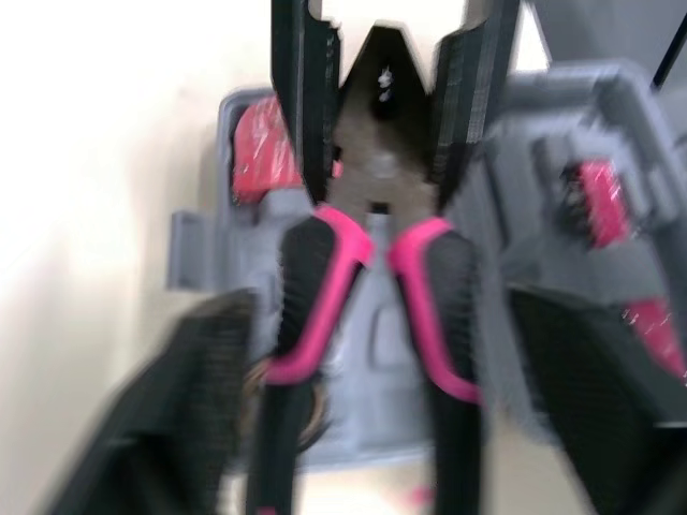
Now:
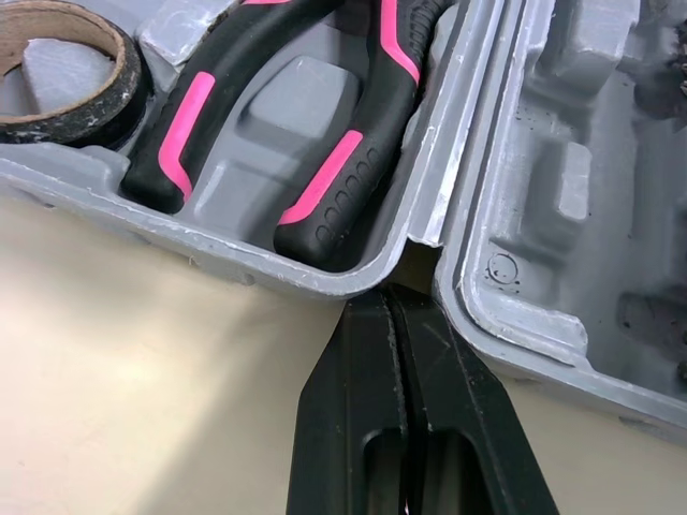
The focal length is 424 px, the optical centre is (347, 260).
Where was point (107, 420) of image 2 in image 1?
out of view
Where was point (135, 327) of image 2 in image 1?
[369, 488]
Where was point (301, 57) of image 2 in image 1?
[378, 309]
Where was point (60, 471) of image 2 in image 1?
out of view
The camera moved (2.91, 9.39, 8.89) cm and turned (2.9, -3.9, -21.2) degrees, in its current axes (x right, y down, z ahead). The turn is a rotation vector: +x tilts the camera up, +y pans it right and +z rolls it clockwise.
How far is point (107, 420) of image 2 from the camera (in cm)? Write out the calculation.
Match in image 1: out of view, so can't triangulate
Depth by eye ~ 8.5 cm
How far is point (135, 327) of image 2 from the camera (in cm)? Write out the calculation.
Match in image 1: (369, 488)
Lens distortion: small
With the camera's turn undone = (369, 488) rotated by (-2.9, 3.9, 21.2) degrees = (308, 513)
Parallax in y = 513 - 327 = 186 px
Pixels from centre = 513 - 260 = 253 px
Depth = (focal length * move down - pixels from centre * move ahead) / parallax = (424 * 9.39 - 253 * 8.89) / 186 = (3981.36 - 2249.17) / 186 = 1732.19 / 186 = 9.3 cm
